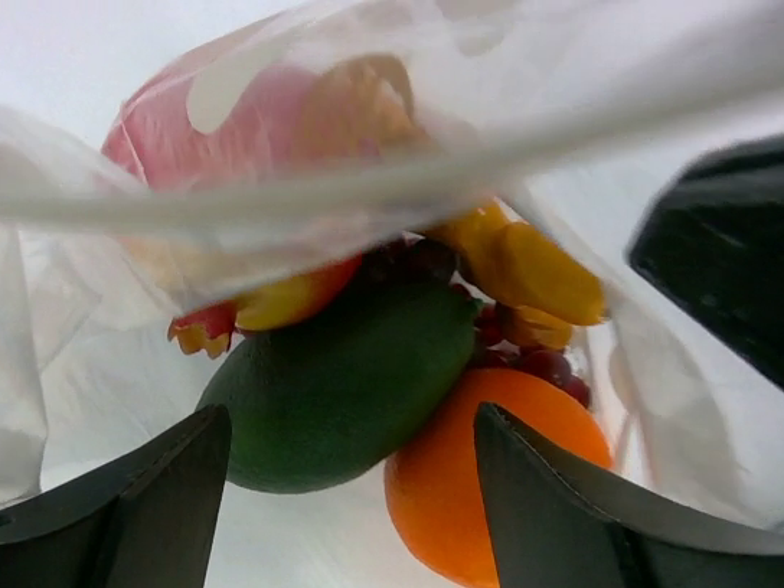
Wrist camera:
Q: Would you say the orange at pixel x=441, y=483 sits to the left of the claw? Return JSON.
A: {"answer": false}
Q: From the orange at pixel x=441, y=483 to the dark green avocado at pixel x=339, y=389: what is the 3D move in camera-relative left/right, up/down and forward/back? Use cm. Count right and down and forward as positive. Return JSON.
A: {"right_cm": -3.1, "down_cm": -2.9, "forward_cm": -0.9}
